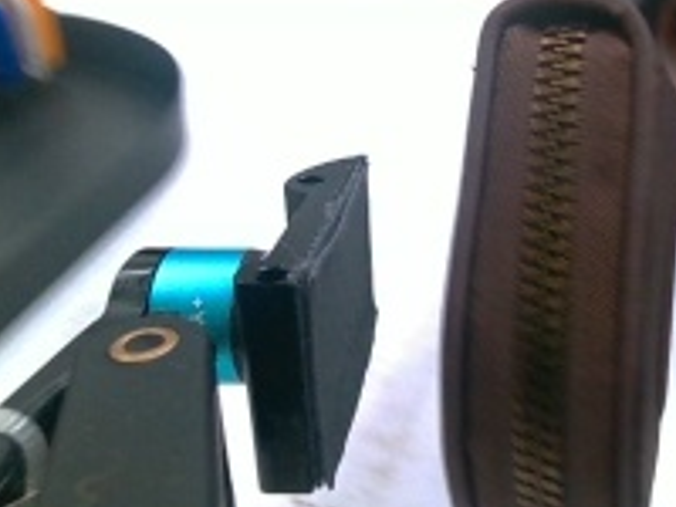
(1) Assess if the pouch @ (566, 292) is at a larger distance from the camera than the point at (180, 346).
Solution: yes
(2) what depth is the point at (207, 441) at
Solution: 6.3 cm
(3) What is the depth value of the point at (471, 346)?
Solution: 10.5 cm
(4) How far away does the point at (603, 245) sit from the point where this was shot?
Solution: 9.6 cm
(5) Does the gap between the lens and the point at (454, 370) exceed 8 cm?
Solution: yes
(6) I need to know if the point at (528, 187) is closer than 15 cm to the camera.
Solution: yes
